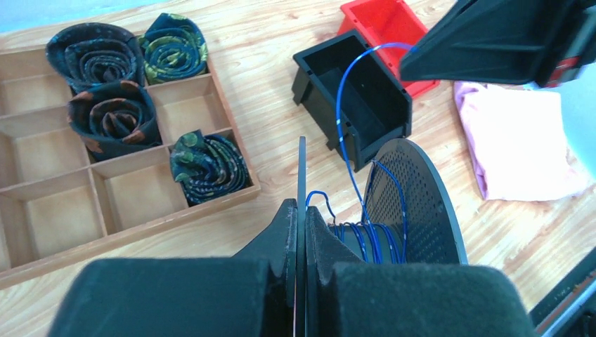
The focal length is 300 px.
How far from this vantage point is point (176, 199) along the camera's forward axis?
38.7cm

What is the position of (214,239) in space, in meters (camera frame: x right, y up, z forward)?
(-0.115, -0.086, 0.388)

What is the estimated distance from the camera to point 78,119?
327mm

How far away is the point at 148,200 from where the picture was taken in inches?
14.94

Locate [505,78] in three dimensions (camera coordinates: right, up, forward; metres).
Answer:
(0.133, 0.061, 0.198)

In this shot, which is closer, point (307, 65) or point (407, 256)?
point (407, 256)

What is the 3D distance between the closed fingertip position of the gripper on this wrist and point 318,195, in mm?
293

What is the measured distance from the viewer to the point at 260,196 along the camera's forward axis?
0.421 m

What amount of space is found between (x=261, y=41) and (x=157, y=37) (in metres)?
0.166

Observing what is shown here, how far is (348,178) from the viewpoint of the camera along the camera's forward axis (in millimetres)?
462

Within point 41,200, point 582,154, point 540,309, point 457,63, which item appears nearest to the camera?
point 457,63

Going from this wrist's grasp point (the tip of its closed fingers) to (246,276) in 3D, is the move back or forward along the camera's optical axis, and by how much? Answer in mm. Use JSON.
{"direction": "back", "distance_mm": 116}

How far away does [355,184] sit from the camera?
0.457m

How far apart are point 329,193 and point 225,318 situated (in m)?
0.420

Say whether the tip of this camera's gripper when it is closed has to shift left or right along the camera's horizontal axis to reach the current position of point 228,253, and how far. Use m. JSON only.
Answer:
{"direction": "left", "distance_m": 0.095}

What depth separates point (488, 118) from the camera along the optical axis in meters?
0.540

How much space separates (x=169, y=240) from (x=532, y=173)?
23.35 inches

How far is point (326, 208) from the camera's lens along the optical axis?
0.434m

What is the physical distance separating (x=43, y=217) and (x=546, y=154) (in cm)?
78.0

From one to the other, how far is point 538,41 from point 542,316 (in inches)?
18.88

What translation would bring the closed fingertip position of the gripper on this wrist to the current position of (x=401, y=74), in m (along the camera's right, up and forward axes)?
(0.068, 0.085, 0.057)

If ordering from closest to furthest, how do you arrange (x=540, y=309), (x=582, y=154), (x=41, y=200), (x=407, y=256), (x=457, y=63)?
1. (x=407, y=256)
2. (x=457, y=63)
3. (x=41, y=200)
4. (x=540, y=309)
5. (x=582, y=154)

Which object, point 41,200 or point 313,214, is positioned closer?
point 313,214

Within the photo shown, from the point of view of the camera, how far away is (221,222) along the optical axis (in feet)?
1.301

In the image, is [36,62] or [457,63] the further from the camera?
[36,62]

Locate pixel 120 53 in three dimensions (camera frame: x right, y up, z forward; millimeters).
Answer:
(-236, 153, 388)

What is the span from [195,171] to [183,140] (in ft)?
0.127
